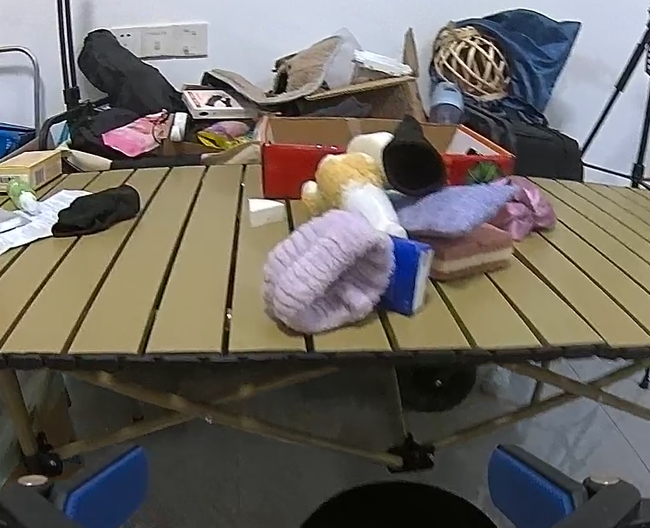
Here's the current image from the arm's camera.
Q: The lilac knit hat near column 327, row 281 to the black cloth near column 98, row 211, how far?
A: 35.2 centimetres
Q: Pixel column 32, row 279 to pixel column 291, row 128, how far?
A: 53.2 centimetres
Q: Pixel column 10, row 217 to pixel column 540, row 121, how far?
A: 115.6 centimetres
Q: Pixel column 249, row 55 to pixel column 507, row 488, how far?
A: 139.0 centimetres
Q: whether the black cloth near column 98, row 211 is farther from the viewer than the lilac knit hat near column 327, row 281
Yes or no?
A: yes
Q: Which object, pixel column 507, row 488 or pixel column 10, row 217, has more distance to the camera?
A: pixel column 10, row 217
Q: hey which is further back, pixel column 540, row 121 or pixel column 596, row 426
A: pixel column 540, row 121
